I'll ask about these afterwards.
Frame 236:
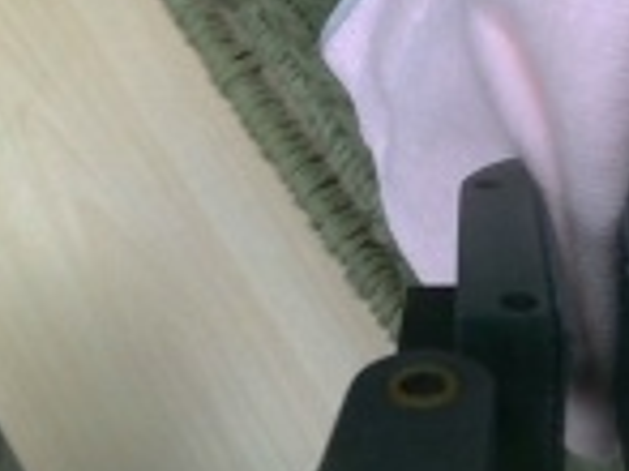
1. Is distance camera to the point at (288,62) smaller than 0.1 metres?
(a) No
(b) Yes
(a) No
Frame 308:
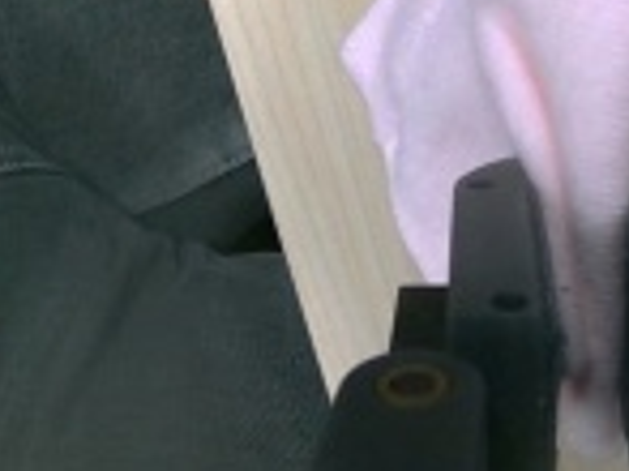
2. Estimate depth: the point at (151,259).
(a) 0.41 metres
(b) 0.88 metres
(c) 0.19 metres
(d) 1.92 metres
(a) 0.41 metres
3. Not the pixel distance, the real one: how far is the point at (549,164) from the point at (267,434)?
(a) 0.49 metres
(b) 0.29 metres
(b) 0.29 metres
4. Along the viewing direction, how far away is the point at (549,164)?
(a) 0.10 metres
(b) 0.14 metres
(a) 0.10 metres
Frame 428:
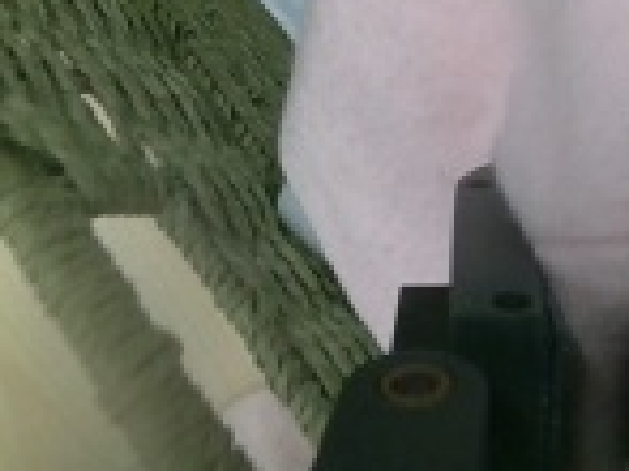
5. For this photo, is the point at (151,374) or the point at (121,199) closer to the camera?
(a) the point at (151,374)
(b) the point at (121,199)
(a) the point at (151,374)
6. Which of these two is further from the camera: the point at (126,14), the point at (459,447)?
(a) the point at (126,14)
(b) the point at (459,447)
(a) the point at (126,14)
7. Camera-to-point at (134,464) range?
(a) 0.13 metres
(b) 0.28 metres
(b) 0.28 metres
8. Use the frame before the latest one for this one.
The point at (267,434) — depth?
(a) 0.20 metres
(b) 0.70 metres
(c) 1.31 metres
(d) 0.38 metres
(d) 0.38 metres
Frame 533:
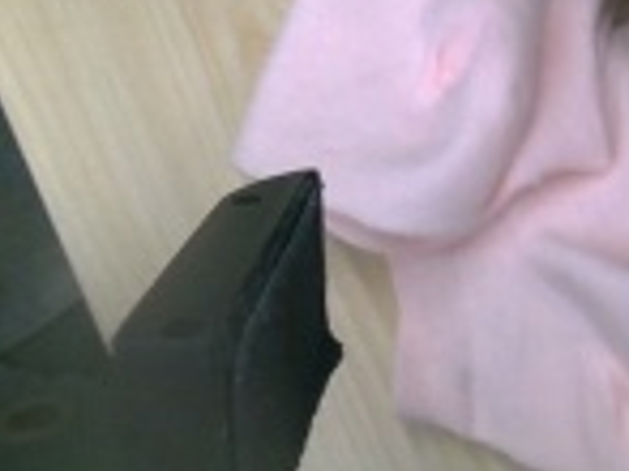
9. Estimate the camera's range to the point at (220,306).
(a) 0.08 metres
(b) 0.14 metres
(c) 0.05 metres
(a) 0.08 metres
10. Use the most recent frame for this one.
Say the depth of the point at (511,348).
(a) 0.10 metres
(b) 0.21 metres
(b) 0.21 metres
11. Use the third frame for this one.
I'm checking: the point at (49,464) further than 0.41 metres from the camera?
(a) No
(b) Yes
(a) No
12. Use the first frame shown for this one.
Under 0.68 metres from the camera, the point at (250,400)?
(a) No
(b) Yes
(b) Yes
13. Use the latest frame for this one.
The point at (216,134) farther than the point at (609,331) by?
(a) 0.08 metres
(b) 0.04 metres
(b) 0.04 metres
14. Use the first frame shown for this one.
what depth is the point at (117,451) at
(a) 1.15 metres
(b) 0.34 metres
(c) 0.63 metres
(b) 0.34 metres
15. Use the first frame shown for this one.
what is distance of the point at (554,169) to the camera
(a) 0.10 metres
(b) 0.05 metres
(a) 0.10 metres
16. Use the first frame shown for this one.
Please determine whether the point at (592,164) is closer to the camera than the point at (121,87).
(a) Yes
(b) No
(a) Yes
